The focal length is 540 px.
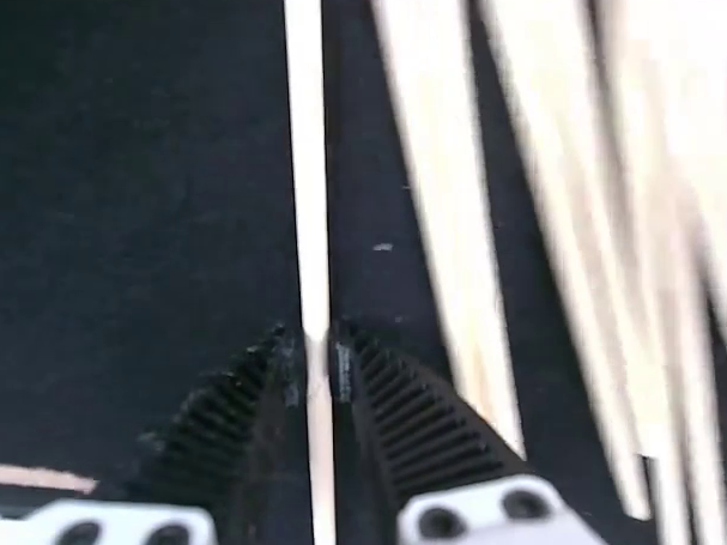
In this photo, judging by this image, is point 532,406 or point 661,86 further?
point 532,406

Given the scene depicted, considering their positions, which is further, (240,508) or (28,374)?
(28,374)

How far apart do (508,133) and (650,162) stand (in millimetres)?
30

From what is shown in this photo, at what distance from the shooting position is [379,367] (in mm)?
111

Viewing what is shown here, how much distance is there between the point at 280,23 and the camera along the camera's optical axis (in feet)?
0.319

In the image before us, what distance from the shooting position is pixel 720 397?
13.8 centimetres

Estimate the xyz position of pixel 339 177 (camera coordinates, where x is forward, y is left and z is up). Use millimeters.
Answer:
(109, 5, 19)

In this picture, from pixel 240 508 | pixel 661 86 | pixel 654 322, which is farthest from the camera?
pixel 654 322

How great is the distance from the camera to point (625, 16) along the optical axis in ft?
0.328

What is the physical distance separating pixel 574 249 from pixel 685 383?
1.90 inches

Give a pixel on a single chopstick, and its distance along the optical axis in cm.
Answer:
(304,162), 10.7 cm

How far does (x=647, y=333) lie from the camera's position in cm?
12.8

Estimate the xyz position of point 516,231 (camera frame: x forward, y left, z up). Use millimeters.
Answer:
(116, -33, 9)

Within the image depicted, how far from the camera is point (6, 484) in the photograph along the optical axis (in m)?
0.135

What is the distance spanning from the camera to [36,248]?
0.112 metres

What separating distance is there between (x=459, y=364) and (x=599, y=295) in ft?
0.115

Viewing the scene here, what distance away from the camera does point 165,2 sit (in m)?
0.095

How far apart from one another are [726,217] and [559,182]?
3.8cm
